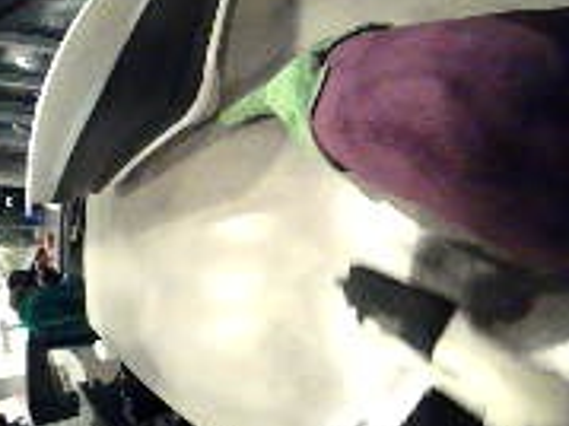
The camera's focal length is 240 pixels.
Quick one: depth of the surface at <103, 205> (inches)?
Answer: 14.7in
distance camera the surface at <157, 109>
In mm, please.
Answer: 146mm
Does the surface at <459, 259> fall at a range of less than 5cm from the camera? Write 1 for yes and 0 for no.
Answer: 0
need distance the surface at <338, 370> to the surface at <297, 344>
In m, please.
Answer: 0.027m
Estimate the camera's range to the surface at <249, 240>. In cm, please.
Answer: 14.9cm
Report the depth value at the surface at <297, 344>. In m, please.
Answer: 0.118m
